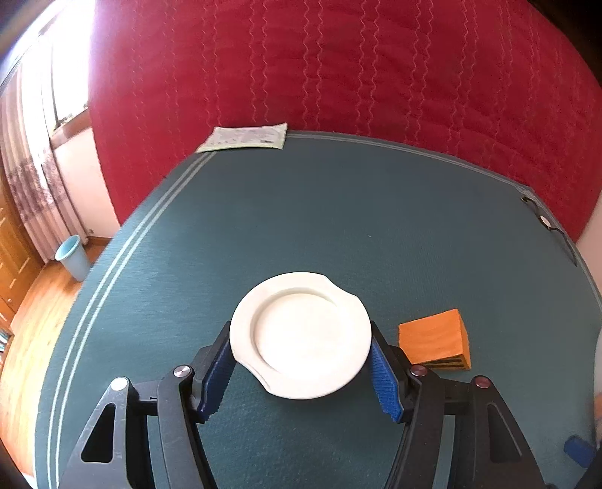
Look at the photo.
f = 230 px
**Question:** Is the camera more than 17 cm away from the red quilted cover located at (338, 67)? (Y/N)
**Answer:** Y.

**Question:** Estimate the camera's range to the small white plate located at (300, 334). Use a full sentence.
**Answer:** From where the picture was taken, the small white plate located at (300, 334) is about 10.4 cm away.

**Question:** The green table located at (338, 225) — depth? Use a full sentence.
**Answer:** The green table located at (338, 225) sits 20.6 cm from the camera.

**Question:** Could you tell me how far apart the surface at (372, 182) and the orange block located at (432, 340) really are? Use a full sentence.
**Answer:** The segment joining the surface at (372, 182) and the orange block located at (432, 340) has a length of 20.4 cm.

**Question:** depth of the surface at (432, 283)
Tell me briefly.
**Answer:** The depth of the surface at (432, 283) is 16.5 cm.

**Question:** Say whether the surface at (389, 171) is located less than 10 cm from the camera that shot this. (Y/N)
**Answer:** N.

